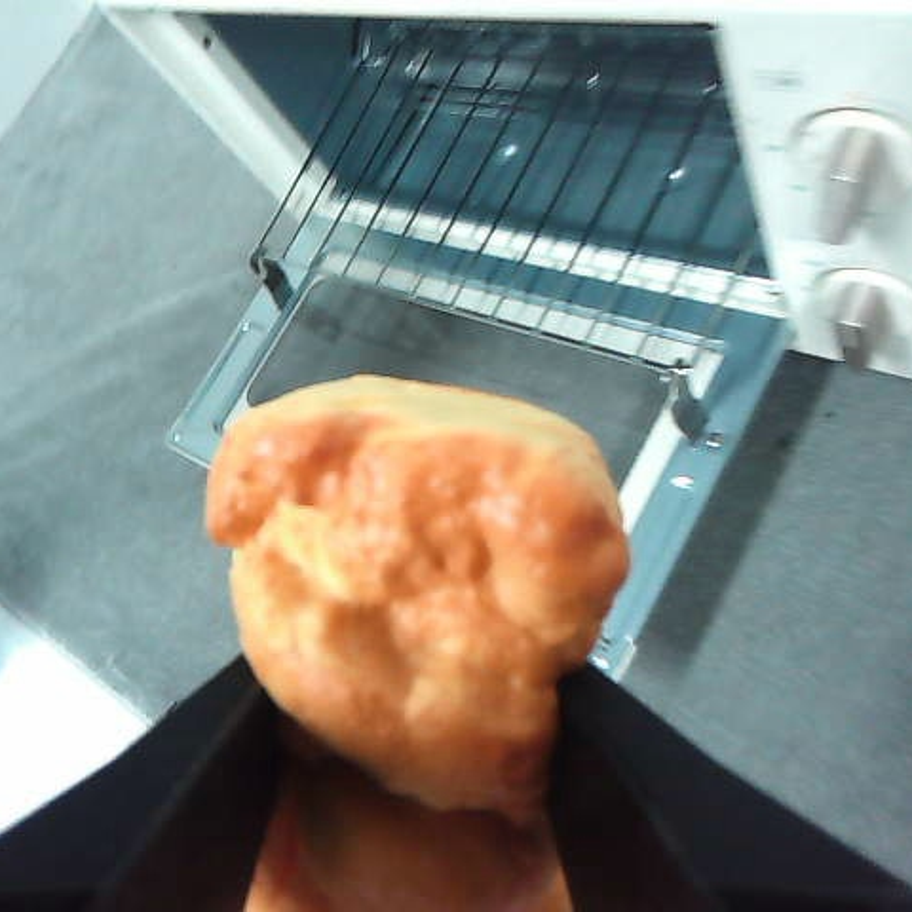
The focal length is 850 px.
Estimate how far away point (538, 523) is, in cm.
8.7
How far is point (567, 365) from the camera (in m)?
0.44
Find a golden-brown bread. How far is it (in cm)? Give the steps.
Position in the image: (424, 532)
Edges: (208, 506), (591, 645)
Size in pixels = √((591 − 208)² + (645 − 506)²) = 407 px
Actual size ≈ 4.5 cm
Depth = focal length × actual size ÷ size in pixels = 850 × 4.5 ÷ 407 = 9.4 cm
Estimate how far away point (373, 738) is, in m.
0.09
